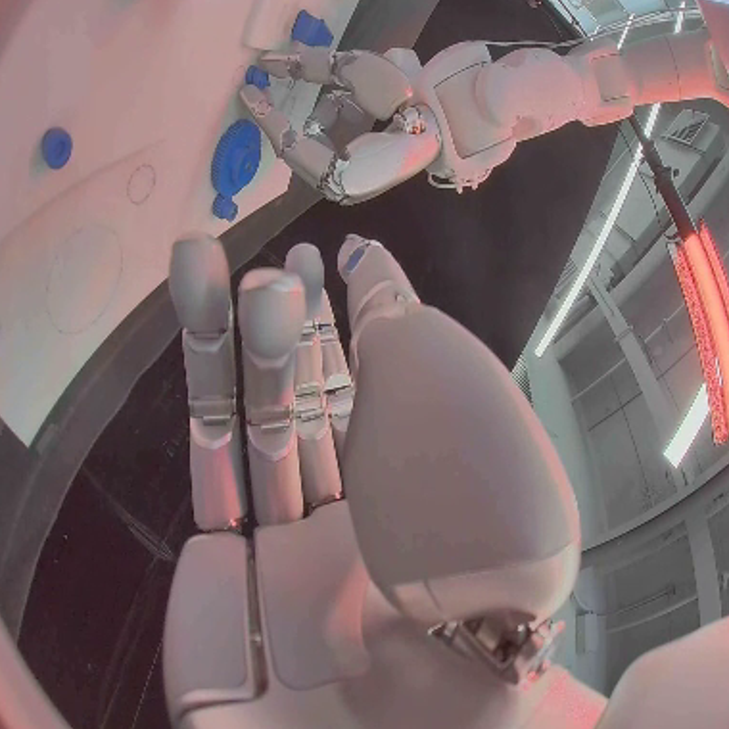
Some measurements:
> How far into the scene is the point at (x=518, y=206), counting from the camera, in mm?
Approximately 806mm
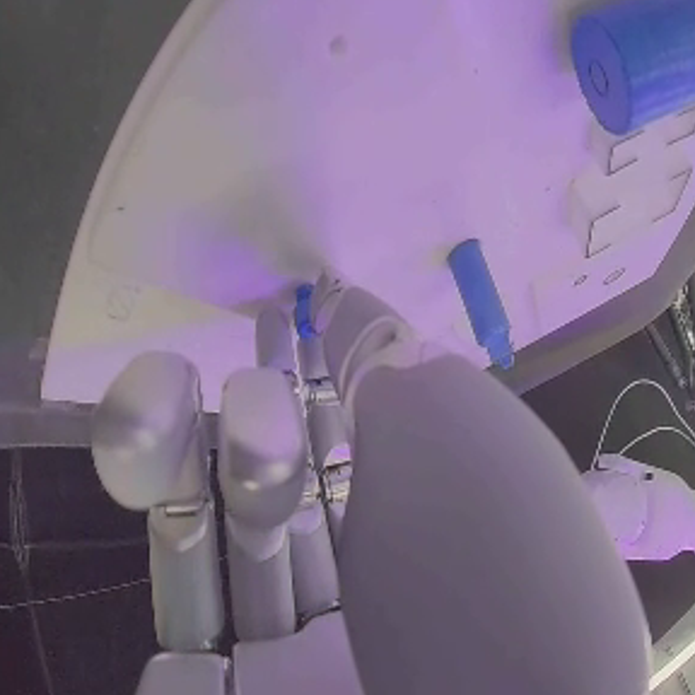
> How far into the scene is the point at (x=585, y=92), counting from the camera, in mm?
Approximately 83mm
